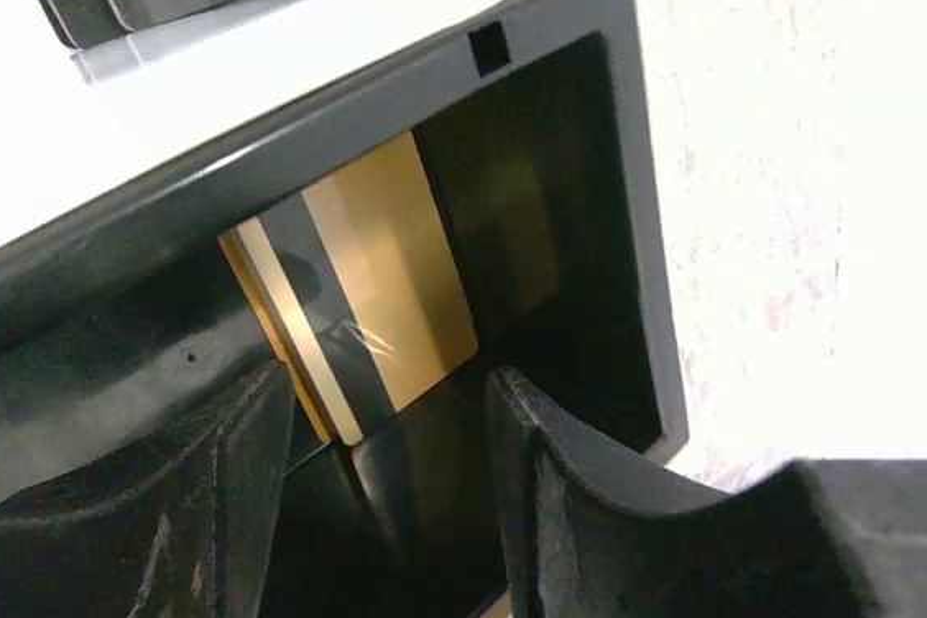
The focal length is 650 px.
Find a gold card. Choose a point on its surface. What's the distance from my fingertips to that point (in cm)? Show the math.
Where the fingertips would meet: pixel (399, 371), depth ≈ 14.9 cm
Gold card: pixel (347, 273), depth ≈ 17.7 cm
Ahead = object depth - fingertip depth = 17.7 - 14.9 = 2.8 cm
Right of the fingertips ≈ -1.5 cm
Down from the fingertips ≈ -2.3 cm
Straight-line distance = √(ahead² + right² + down²) = √(2.8² + (-1.5)² + (-2.3)²) = 3.9 cm
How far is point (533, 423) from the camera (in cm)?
10.3
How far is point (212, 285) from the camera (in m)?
0.162
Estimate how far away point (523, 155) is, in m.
0.151
